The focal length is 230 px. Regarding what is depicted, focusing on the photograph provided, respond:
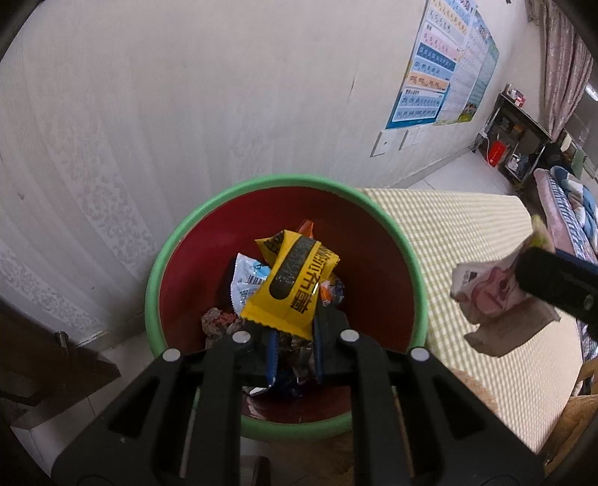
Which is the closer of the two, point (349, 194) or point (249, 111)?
point (349, 194)

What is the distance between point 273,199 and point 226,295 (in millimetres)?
143

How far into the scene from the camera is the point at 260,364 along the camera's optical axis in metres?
0.071

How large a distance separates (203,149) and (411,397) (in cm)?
36.8

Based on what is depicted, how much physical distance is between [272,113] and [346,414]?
1.301 feet

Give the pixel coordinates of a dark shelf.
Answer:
(514, 140)

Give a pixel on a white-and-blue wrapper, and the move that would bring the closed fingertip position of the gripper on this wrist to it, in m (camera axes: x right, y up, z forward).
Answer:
[245, 280], offset (-0.066, -0.023, 0.155)

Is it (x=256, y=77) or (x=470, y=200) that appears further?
(x=470, y=200)

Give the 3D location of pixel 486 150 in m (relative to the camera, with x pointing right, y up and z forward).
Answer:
(1.957, 0.888, 1.654)

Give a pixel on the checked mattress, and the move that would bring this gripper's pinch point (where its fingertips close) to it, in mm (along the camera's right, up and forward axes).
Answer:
[478, 239], offset (287, 29, 150)

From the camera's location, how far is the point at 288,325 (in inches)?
3.56

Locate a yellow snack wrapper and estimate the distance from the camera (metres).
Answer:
[295, 286], 0.096 metres

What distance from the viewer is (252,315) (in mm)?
90

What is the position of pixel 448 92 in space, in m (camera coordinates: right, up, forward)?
(0.597, 0.568, 0.630)

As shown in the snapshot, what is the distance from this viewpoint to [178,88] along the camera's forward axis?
218mm

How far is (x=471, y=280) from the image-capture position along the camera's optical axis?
0.078 meters

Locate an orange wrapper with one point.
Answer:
(307, 229)

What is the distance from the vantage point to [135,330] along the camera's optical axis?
506 millimetres

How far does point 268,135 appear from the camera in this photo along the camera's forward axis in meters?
0.373

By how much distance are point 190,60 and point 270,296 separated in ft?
0.946

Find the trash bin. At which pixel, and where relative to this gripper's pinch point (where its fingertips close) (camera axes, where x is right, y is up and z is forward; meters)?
(161, 269), offset (-0.117, 0.006, 0.042)

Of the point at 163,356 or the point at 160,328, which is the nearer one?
the point at 163,356

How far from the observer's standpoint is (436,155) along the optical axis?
1087 millimetres
